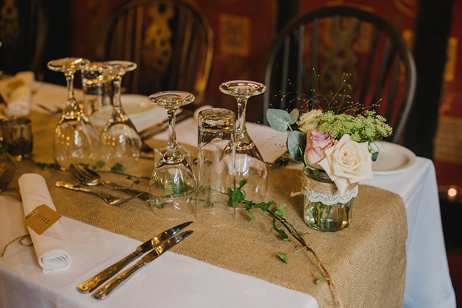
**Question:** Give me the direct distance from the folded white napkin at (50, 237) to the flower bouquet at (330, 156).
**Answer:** Roughly 36.6 centimeters.

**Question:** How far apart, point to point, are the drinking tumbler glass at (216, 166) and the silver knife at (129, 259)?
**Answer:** It's about 17.0 centimeters.

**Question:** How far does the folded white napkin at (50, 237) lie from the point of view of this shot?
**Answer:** 87.2 centimeters.

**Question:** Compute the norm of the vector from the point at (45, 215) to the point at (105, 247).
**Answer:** Just about 9.4 centimeters.

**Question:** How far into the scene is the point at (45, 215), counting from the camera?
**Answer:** I'd say 91.6 centimeters.

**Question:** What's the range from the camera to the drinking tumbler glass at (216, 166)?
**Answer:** 92.8 centimeters or so.

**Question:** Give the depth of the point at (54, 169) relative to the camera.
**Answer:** Roughly 112.2 centimeters.

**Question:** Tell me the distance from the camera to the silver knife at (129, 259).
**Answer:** Estimated at 86.1 centimeters.

